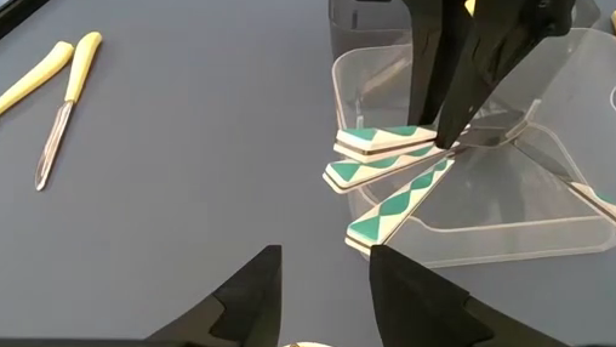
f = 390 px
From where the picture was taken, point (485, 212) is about 29.1 cm away.
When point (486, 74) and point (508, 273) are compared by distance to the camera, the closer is point (486, 74).
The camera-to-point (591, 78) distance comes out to 29.2 cm.
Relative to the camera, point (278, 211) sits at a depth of 29.7 cm.
